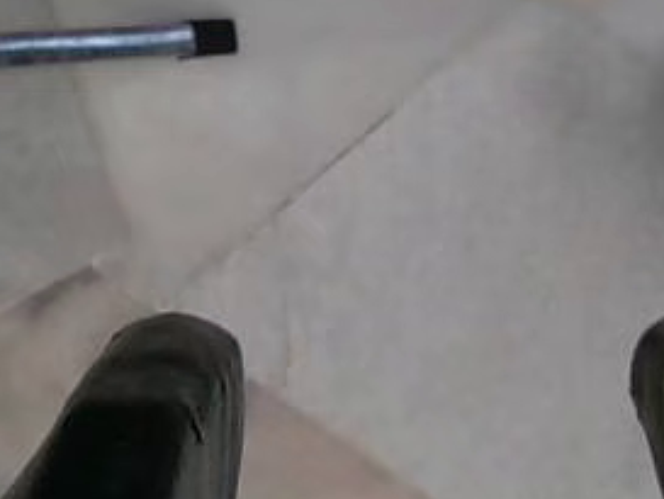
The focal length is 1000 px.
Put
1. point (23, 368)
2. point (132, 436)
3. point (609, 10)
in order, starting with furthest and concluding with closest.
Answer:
point (23, 368) → point (609, 10) → point (132, 436)

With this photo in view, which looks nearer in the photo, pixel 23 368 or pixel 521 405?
pixel 521 405

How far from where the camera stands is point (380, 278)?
2.134 feet

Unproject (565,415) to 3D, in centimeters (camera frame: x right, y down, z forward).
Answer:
(15.5, 10.9, 64.2)

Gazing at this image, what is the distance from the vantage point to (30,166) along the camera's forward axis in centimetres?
68.3

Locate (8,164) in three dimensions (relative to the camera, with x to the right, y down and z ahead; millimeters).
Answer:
(-220, -58, 686)

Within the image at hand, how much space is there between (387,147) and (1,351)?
319mm

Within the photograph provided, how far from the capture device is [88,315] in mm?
697

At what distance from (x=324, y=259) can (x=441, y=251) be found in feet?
0.254

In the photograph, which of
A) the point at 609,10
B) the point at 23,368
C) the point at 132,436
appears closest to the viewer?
the point at 132,436

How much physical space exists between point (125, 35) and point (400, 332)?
0.254m

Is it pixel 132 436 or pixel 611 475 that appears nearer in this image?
pixel 132 436

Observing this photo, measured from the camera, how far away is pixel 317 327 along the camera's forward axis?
2.184 feet

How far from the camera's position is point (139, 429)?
2.79 inches

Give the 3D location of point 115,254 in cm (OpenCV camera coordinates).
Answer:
(-14.7, 0.3, 68.4)

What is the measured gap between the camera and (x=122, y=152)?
2.190 ft

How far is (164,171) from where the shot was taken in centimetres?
66.5

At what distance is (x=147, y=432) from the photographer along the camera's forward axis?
0.071 m

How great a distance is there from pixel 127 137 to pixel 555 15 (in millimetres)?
288

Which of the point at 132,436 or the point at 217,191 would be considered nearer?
the point at 132,436

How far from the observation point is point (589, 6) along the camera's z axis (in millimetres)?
597

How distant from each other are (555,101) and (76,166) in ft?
1.050

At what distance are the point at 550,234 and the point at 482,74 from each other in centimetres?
11.0
